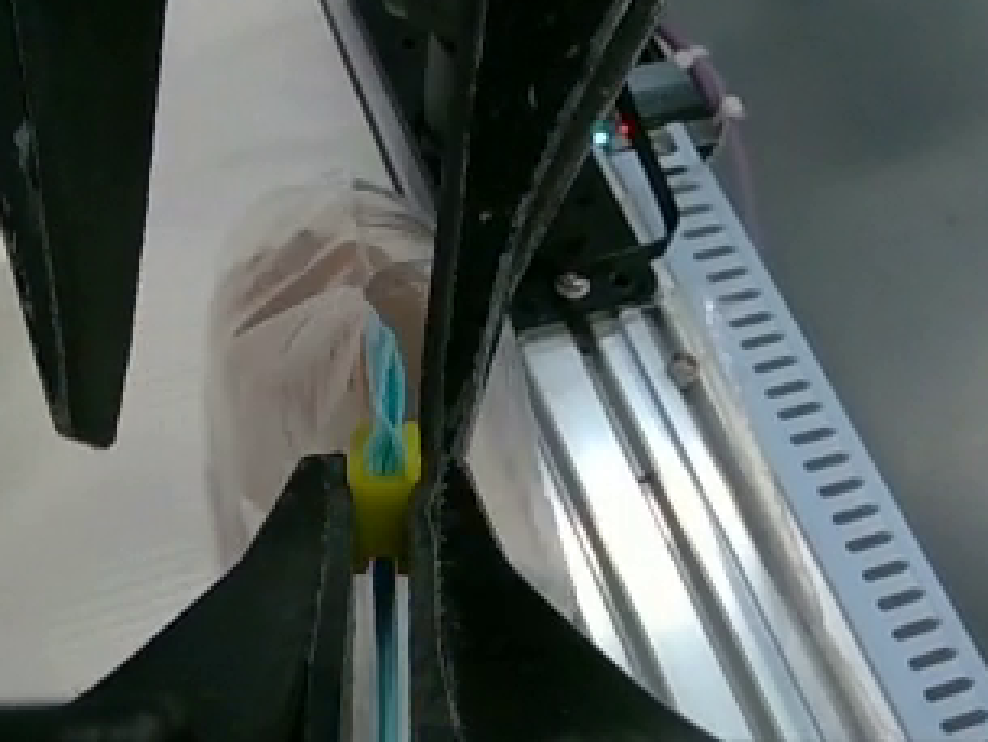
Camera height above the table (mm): 412
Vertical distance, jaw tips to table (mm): 275
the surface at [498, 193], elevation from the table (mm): 304
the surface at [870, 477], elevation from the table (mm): 0
